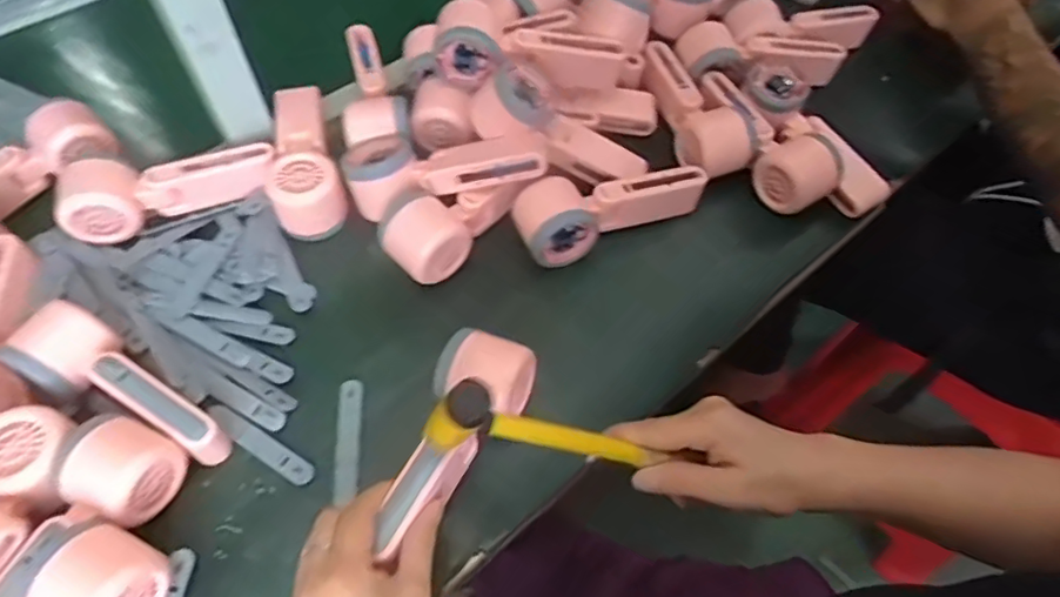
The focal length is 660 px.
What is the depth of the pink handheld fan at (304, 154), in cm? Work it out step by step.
Endpoints: (279, 90), (318, 240)
Real span ~ 13.6 cm
Apparent span = sqrt((318 - 279)**2 + (240 - 90)**2) = 155 px
Distance from the camera = focal length * real span / apparent span = 660 * 13.6 / 155 = 57.9 cm
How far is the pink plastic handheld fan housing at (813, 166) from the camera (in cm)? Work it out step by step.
Endpoints: (787, 123), (875, 207)
Real span ~ 10.9 cm
Apparent span = sqrt((875 - 787)**2 + (207 - 123)**2) = 122 px
Distance from the camera = focal length * real span / apparent span = 660 * 10.9 / 122 = 59.0 cm
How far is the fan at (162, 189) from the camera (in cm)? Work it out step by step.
Endpoints: (54, 206), (262, 186)
Real span ~ 17.6 cm
Apparent span = sqrt((262 - 54)**2 + (206 - 186)**2) = 209 px
Distance from the camera = focal length * real span / apparent span = 660 * 17.6 / 209 = 55.6 cm
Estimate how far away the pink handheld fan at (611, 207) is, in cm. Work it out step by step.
Endpoints: (523, 243), (699, 168)
Real span ~ 16.6 cm
Apparent span = sqrt((699 - 523)**2 + (243 - 168)**2) = 191 px
Distance from the camera = focal length * real span / apparent span = 660 * 16.6 / 191 = 57.4 cm
